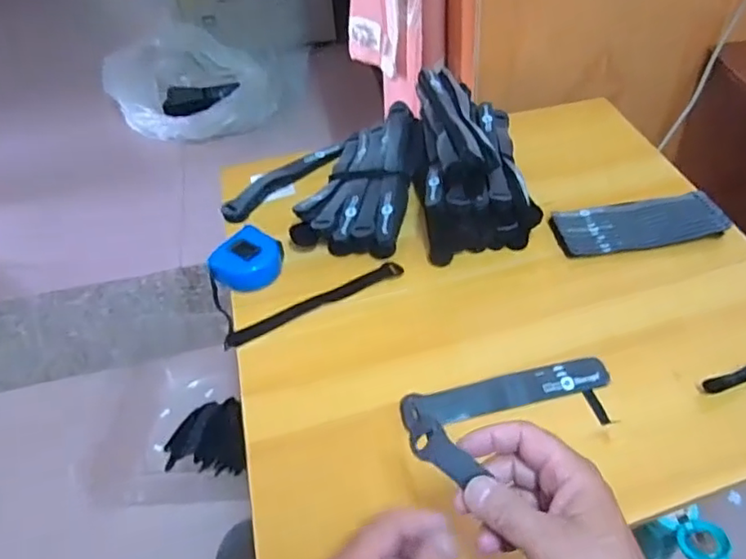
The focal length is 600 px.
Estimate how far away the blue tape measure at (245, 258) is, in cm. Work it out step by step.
Edge pixels: (224, 286), (272, 237)
Physical size ~ 7.7 cm
Size in pixels = sqrt((272 - 224)**2 + (286 - 237)**2) = 69 px
Depth = focal length * physical size / size in pixels = 600 * 7.7 / 69 = 67.0 cm
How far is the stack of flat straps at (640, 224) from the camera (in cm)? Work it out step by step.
Edge pixels: (555, 239), (723, 212)
Physical size ~ 20.6 cm
Size in pixels = sqrt((723 - 555)**2 + (239 - 212)**2) = 170 px
Depth = focal length * physical size / size in pixels = 600 * 20.6 / 170 = 72.7 cm
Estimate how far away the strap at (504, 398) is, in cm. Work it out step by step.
Edge pixels: (401, 415), (608, 371)
Physical size ~ 20.0 cm
Size in pixels = sqrt((608 - 401)**2 + (415 - 371)**2) = 212 px
Depth = focal length * physical size / size in pixels = 600 * 20.0 / 212 = 56.6 cm
